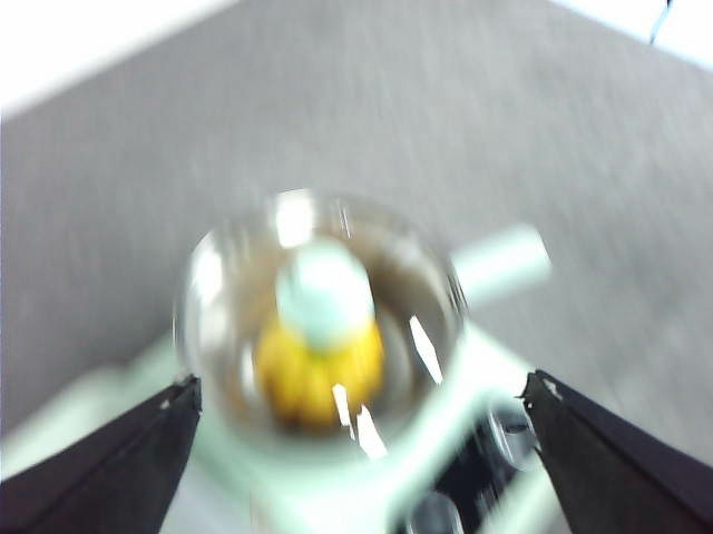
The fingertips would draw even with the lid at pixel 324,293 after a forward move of 115 millimeters.
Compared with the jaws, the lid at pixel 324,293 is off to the left.
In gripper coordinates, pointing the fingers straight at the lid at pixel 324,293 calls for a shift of 20 millimeters left and 24 millimeters down.
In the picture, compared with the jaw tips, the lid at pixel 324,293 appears higher.
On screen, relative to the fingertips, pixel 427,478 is lower.
